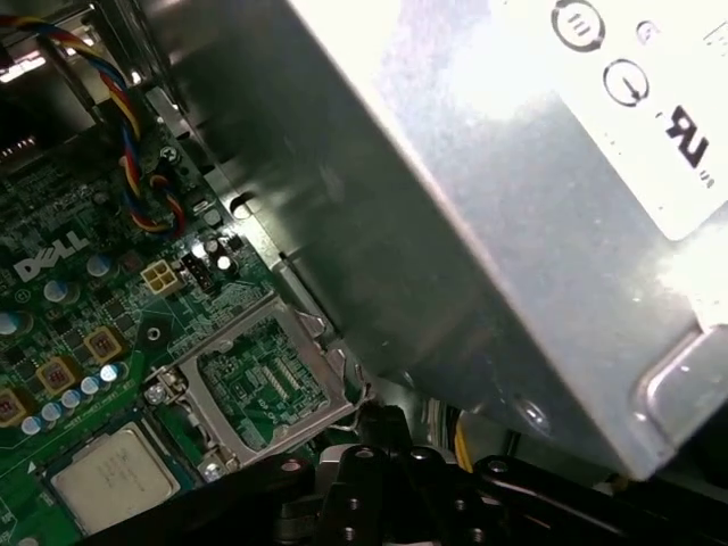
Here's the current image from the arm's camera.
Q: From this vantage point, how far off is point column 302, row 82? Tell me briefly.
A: Somewhere near 5.5 cm.
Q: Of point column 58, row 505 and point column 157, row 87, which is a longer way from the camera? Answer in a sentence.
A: Point column 157, row 87 lies farther out.
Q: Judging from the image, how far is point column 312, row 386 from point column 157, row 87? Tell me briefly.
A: About 14.1 cm, straight-line.
